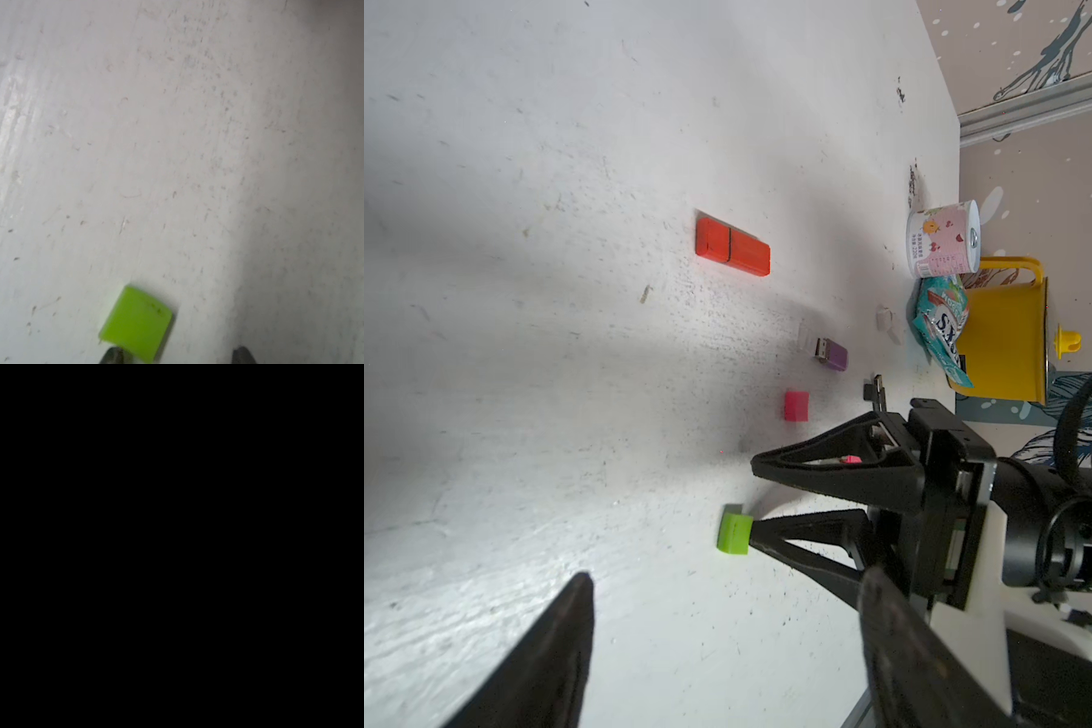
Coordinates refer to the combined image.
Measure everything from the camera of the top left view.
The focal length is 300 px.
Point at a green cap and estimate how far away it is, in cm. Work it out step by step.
Position in the image: (136, 325)
Opposite edges: (112, 310), (166, 339)
Span in pixels = sqrt((166 - 112)**2 + (339 - 310)**2) = 61 px
Physical span ~ 2.0 cm
Distance from the camera = focal length * physical span / span in pixels = 300 * 2.0 / 61 = 9.8 cm
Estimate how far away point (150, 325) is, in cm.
9.9
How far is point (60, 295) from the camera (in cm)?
9.9
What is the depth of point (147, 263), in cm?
10.6
